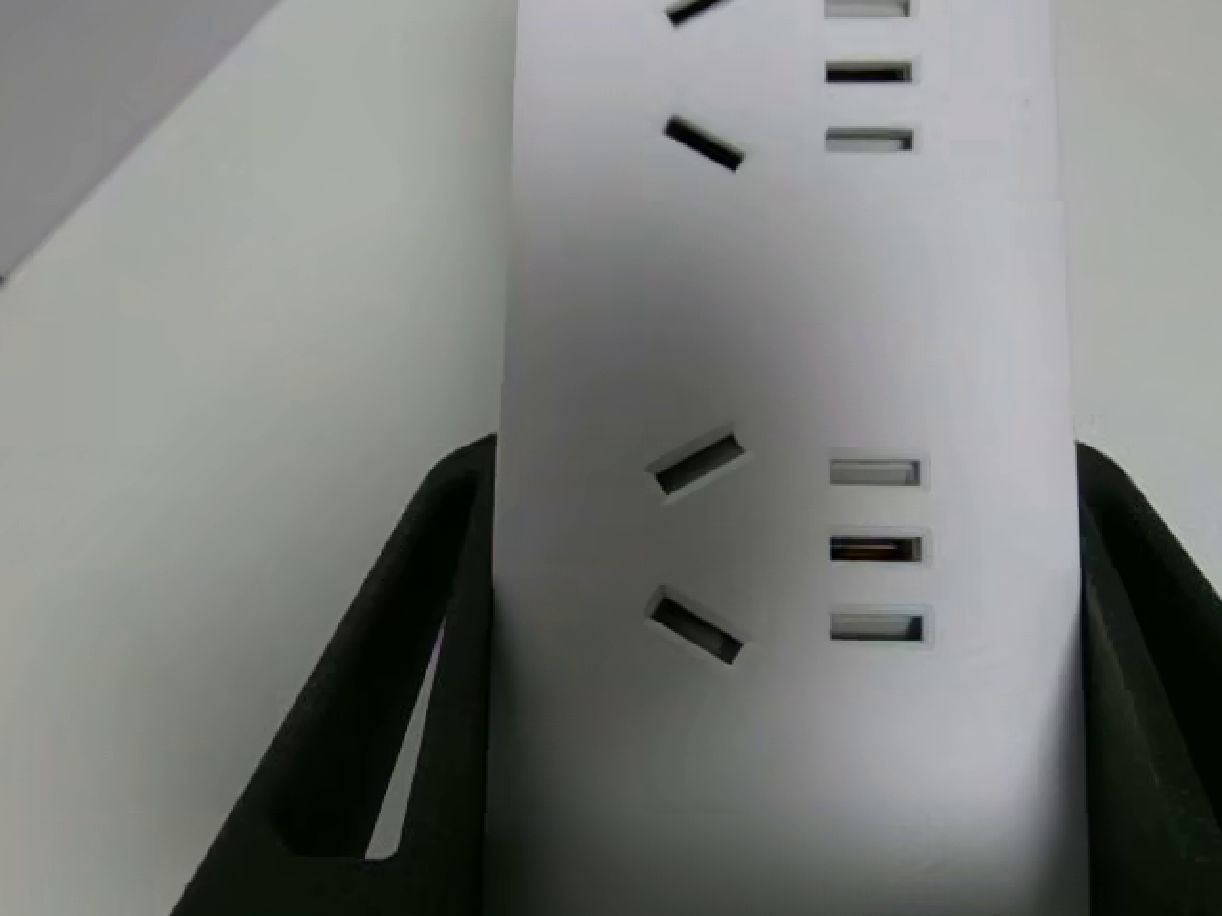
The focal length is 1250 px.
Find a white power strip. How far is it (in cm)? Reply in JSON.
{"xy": [785, 911], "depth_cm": 10.5}
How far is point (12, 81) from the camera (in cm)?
32.4
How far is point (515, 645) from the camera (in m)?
0.110
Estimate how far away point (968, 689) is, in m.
0.106
